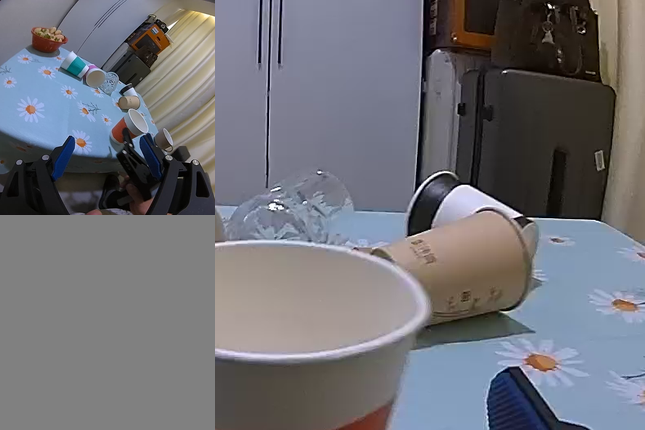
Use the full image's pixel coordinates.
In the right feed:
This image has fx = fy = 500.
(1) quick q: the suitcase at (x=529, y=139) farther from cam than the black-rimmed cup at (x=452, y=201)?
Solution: Yes
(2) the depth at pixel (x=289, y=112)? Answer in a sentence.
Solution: That's 1.575 metres.
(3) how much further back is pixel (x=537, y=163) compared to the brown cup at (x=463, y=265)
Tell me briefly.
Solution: Roughly 0.971 metres.
